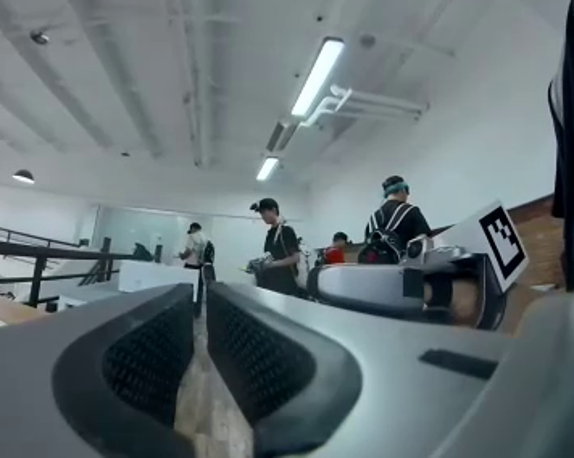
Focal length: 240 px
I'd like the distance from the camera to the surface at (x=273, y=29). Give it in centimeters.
221.8 centimeters.
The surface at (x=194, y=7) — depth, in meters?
1.638 meters, roughly.
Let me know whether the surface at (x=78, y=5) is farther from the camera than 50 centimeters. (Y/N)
Y.
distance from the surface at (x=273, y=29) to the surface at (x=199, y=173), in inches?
The distance is about 183.3 inches.
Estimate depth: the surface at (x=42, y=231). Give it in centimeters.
449.1 centimeters.
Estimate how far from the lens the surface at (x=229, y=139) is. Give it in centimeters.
I'd say 483.2 centimeters.
